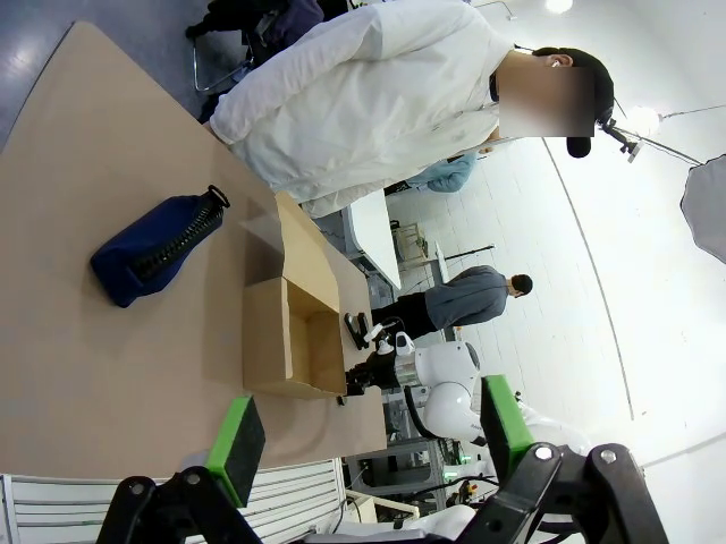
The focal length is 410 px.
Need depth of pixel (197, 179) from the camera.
64.6 cm

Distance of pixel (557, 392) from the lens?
380.1 cm

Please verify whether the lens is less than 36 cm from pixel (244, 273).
No

